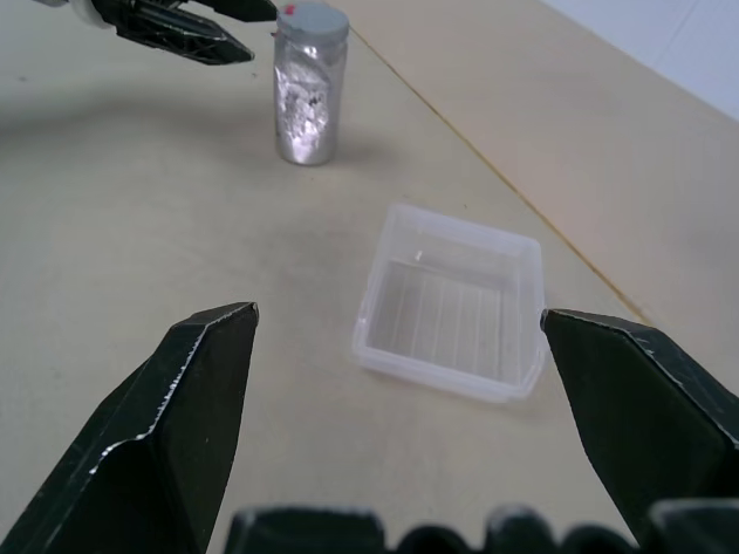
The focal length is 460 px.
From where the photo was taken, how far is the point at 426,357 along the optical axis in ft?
0.894

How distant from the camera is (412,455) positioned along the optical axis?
232 mm

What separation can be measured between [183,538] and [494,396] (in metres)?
0.219

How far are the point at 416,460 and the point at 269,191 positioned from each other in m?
0.222

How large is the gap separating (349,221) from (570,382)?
0.263 meters

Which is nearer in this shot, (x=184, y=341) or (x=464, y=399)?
(x=184, y=341)

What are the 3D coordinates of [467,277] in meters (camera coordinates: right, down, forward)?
(0.069, 0.000, 0.323)

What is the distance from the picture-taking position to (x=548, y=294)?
32.4 cm

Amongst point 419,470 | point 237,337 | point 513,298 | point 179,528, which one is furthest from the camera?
point 513,298

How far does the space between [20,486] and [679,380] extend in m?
0.248

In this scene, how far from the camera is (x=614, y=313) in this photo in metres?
0.322

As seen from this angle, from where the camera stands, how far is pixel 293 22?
1.001 feet

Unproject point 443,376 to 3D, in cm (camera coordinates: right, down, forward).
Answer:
(4.2, 5.6, 26.0)

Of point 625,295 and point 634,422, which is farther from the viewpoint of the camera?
point 625,295

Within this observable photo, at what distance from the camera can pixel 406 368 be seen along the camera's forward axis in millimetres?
262

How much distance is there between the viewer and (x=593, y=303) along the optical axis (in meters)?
0.325

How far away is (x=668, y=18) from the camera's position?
57.5 centimetres

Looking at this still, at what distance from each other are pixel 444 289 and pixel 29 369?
24.2 centimetres

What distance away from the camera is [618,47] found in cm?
64.8

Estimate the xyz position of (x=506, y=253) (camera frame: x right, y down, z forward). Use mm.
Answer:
(101, -17, 340)

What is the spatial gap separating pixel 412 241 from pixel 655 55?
1.658 feet

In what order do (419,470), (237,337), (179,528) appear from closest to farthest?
(179,528) < (237,337) < (419,470)
